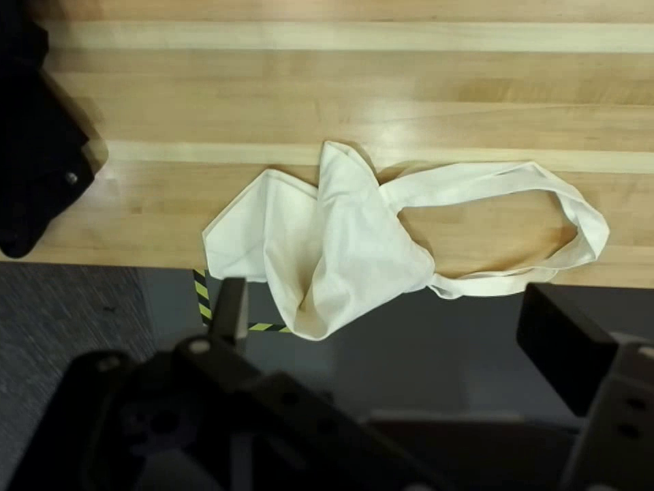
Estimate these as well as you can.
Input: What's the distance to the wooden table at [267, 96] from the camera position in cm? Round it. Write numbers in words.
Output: Fifty-three centimetres.
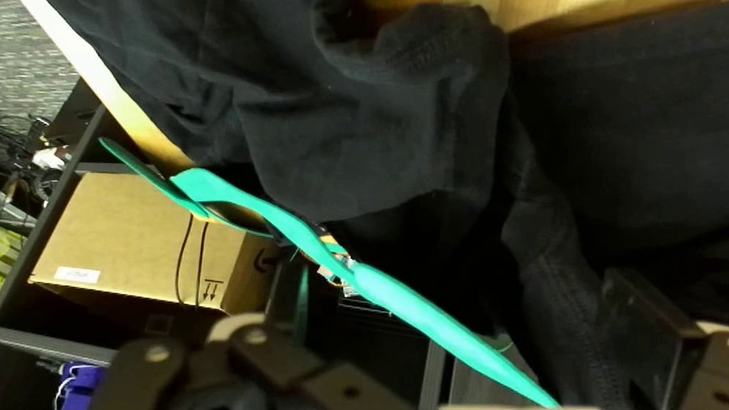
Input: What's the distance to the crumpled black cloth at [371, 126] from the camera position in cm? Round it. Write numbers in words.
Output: Twenty-eight centimetres.
